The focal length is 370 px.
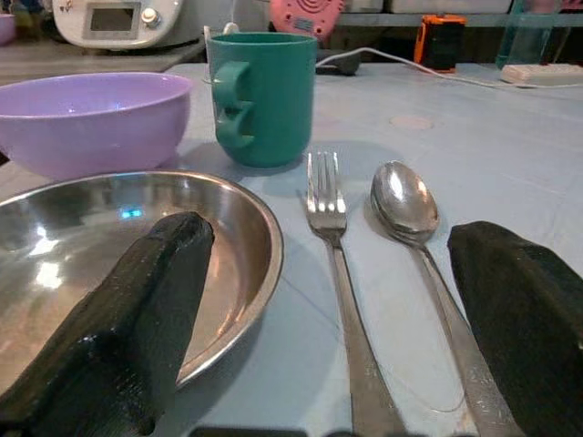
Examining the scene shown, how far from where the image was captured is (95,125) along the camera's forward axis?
20.5 centimetres

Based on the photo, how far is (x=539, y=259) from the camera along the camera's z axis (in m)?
0.072

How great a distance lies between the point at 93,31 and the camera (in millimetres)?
746

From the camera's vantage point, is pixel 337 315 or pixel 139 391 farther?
pixel 337 315

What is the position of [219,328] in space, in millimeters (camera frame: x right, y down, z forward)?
(-31, 48, 155)

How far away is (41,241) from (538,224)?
0.285 m

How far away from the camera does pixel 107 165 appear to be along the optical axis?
0.223 meters

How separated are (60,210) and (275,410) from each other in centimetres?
15.4

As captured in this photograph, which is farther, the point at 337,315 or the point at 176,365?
the point at 337,315

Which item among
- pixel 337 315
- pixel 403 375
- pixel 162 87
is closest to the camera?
pixel 403 375

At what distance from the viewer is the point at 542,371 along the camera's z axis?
65 mm

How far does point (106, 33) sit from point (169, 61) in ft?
0.522

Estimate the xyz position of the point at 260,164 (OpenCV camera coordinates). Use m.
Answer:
(-0.024, -0.037, 0.276)

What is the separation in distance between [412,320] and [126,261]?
0.420 ft

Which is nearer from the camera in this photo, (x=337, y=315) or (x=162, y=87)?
(x=337, y=315)

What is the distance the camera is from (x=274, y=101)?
24.3cm

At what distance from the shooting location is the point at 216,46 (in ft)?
0.777

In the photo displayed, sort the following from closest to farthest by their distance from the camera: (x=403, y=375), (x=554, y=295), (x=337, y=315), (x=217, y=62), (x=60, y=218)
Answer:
(x=554, y=295) < (x=403, y=375) < (x=337, y=315) < (x=60, y=218) < (x=217, y=62)

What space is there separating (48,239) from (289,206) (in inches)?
5.32

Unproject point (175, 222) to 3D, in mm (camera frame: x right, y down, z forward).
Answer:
(-28, 2, 87)

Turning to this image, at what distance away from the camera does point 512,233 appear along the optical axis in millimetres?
85

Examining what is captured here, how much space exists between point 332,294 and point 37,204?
157 mm

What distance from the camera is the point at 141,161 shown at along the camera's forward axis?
0.236 metres
